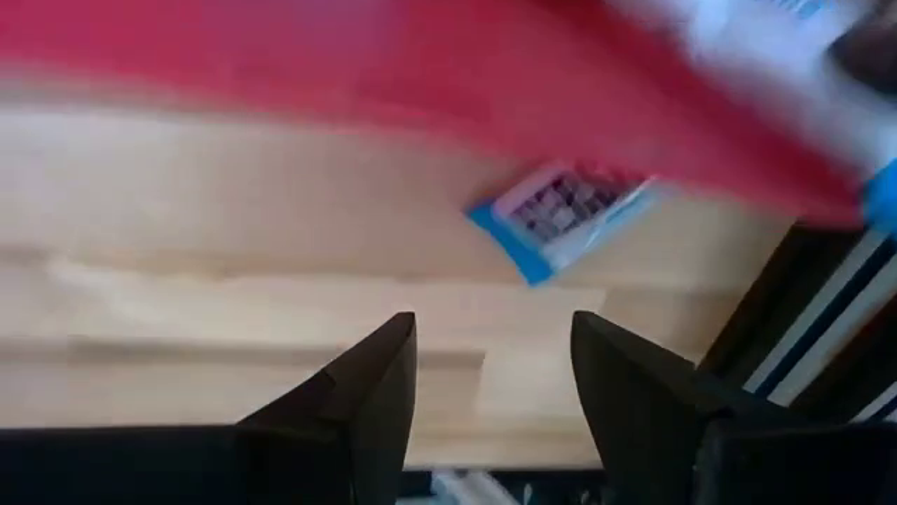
From the end effector fingertips to the blue packet at <558, 215> it is 0.039 metres.
